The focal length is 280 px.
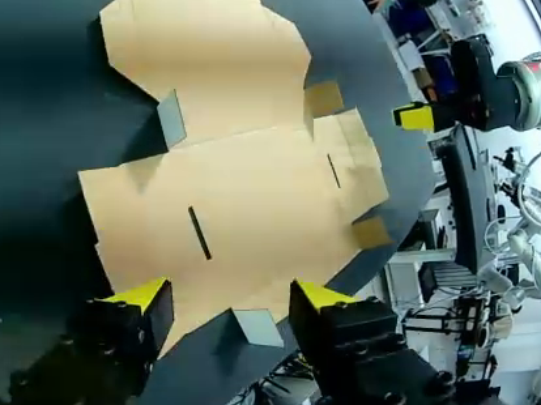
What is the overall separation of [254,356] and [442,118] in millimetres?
326

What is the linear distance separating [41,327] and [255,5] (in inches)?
16.11

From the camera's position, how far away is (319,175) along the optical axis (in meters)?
0.31

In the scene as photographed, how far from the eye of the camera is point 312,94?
313 mm

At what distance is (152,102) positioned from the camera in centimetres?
19.8

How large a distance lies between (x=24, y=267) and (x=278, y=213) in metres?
0.22

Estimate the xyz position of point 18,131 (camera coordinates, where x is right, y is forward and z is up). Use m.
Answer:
(-0.173, 0.127, 0.047)

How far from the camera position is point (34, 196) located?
134 millimetres

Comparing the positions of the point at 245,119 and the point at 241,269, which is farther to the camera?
the point at 245,119

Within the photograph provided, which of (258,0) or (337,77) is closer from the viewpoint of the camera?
(258,0)

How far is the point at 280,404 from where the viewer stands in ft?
2.80

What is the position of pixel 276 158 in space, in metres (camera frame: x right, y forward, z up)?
(0.006, 0.273, 0.043)

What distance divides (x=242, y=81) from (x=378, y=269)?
316 millimetres

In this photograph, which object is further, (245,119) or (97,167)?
(245,119)

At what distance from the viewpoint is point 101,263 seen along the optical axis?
6.32 inches

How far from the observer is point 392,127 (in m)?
0.49

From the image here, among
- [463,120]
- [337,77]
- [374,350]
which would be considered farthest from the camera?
[337,77]

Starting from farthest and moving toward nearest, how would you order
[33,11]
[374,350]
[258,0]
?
1. [258,0]
2. [33,11]
3. [374,350]

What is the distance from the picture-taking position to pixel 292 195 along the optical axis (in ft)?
0.92

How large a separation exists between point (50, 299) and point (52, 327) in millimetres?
20

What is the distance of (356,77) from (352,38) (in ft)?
0.37

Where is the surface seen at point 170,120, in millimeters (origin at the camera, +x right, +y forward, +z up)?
(-72, 185, 59)

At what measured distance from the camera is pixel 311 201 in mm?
298
